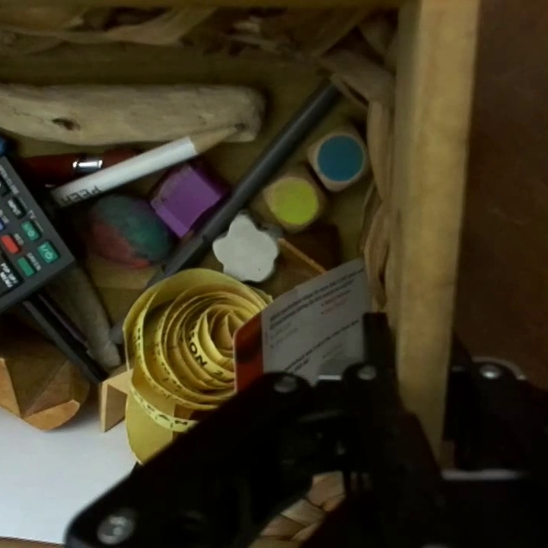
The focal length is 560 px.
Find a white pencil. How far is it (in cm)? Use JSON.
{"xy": [183, 149], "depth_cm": 21.7}
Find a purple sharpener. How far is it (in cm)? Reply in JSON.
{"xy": [193, 191], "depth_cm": 22.3}
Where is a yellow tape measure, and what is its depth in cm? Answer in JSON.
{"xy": [186, 317], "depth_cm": 21.7}
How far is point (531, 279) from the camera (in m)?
0.234
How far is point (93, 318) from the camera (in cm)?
23.8
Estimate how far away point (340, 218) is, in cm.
23.8
